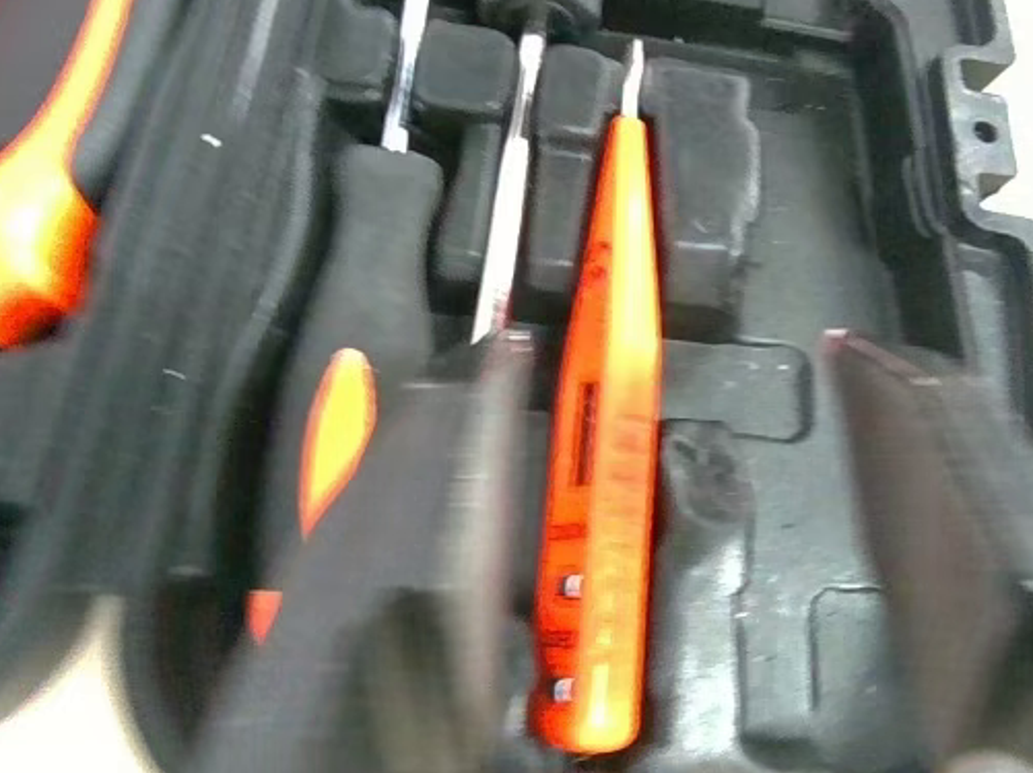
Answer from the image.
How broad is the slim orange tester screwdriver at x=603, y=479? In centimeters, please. Approx. 1.7 centimeters
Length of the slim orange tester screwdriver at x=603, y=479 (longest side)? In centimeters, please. Approx. 11.8 centimeters
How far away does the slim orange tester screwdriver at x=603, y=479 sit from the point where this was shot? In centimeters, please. Approx. 12.2 centimeters
